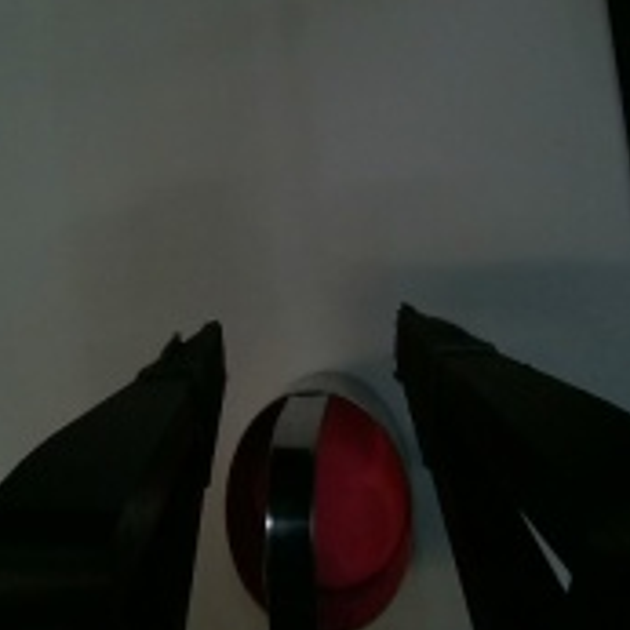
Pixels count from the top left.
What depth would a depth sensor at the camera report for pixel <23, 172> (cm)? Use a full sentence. The picture puts pixel <23, 172> at a depth of 21.7 cm.
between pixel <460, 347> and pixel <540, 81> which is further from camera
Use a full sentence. Depth comparison of pixel <460, 347> and pixel <540, 81>: the farther is pixel <540, 81>.
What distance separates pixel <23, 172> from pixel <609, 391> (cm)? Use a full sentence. Between pixel <23, 172> and pixel <609, 391>, the distance is 22.2 cm.
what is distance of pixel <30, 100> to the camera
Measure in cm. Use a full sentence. From where the picture was taken, pixel <30, 100> is about 21.7 cm away.
